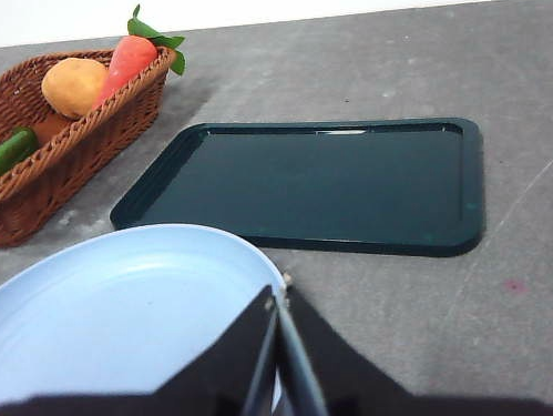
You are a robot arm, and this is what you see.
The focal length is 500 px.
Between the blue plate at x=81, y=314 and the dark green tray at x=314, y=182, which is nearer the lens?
The blue plate is closer.
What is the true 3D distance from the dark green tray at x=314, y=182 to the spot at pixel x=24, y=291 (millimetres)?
They're about 210 millimetres apart.
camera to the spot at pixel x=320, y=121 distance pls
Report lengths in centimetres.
Around 46.2 centimetres.
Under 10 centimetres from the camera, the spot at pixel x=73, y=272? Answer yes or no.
no
